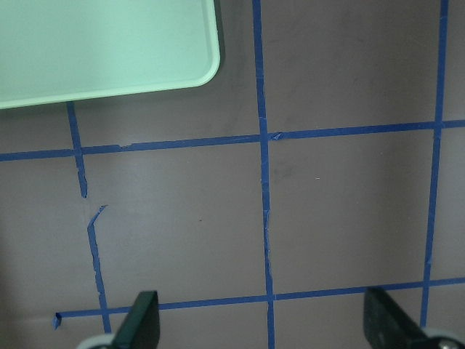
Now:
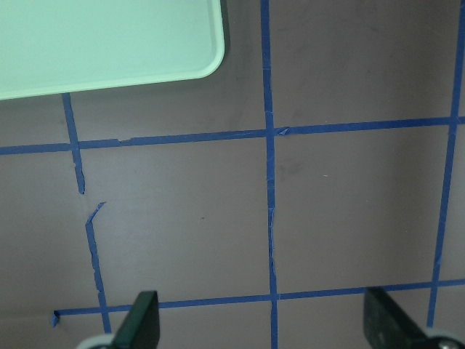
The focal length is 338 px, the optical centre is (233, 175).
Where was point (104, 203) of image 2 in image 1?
[105, 206]
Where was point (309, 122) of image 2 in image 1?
[300, 127]
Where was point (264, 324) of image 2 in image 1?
[261, 325]
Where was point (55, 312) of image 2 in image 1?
[57, 314]
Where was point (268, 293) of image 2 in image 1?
[264, 294]
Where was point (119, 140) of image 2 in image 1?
[120, 146]
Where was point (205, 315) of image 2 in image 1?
[203, 316]
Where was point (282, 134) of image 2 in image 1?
[276, 138]
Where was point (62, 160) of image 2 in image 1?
[66, 165]
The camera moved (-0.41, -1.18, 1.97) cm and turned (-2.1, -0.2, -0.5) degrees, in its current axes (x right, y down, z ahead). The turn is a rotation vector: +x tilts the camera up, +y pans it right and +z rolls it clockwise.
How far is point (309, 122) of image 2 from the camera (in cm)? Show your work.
Same point in image 1: (300, 127)
Lens distortion: small
With the camera's turn undone = (300, 127) rotated by (2.1, 0.2, 0.5) degrees = (302, 115)
Parallax in x = 302 - 309 = -7 px, too small to triangulate
Depth by eye ≈ 42.0 cm
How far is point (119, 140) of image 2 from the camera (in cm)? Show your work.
Same point in image 1: (120, 146)
Lens distortion: small
With the camera's turn undone = (120, 146) rotated by (2.1, 0.2, 0.5) degrees = (121, 133)
Parallax in y = 133 - 140 = -7 px, too small to triangulate
Depth by eye ≈ 41.6 cm
